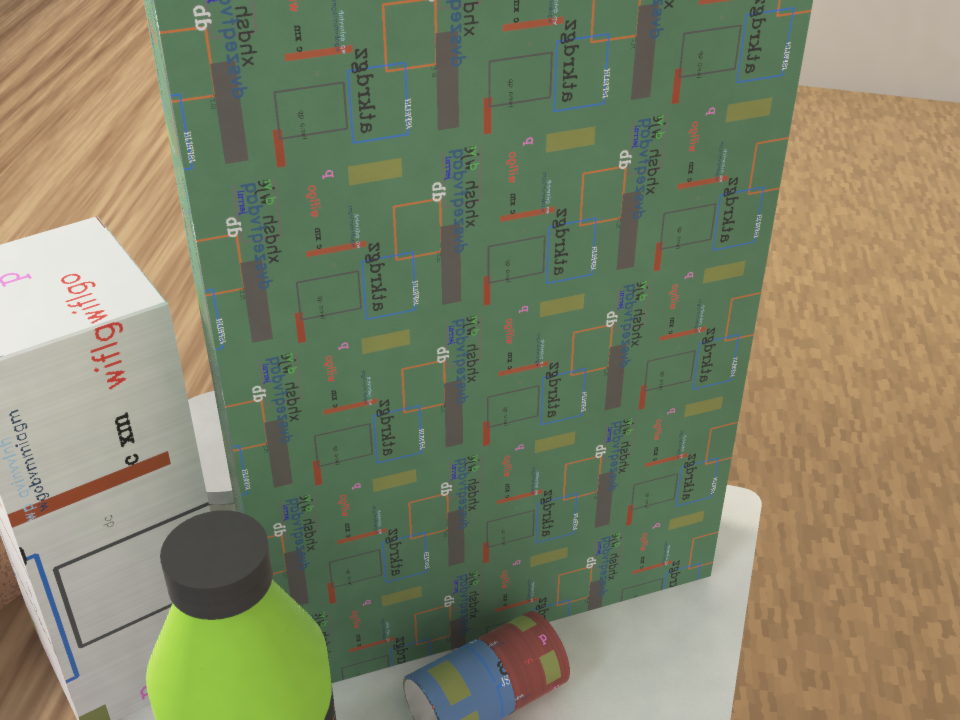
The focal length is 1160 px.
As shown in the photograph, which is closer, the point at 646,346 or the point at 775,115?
the point at 775,115

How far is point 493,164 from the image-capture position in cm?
36.9

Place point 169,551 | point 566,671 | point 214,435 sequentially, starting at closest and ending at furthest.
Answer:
point 169,551 < point 566,671 < point 214,435

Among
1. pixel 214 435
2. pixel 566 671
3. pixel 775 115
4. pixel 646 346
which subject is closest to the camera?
pixel 775 115

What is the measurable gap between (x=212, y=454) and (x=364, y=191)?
23.9 centimetres

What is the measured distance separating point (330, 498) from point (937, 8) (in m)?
2.725

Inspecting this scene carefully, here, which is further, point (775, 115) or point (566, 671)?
point (566, 671)

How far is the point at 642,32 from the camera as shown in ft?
1.178

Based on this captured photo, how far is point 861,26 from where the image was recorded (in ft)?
9.228

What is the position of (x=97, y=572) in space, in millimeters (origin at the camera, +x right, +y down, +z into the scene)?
(-142, 79, 431)

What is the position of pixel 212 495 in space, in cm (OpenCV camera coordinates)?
(-12.4, 6.3, 53.6)

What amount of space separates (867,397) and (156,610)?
1684mm

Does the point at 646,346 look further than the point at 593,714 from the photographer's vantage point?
No

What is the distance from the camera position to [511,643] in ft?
1.539

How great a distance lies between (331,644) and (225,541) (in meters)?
0.163

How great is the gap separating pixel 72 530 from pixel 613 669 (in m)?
0.232

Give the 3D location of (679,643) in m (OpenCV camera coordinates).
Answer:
(0.088, 0.125, 0.510)

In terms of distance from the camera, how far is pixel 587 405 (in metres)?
0.447

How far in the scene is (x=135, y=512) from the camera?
42.6 cm

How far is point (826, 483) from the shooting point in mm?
1784

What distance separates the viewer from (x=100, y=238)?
0.419 m

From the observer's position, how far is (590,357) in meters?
0.432

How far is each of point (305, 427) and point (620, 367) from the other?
0.122 metres
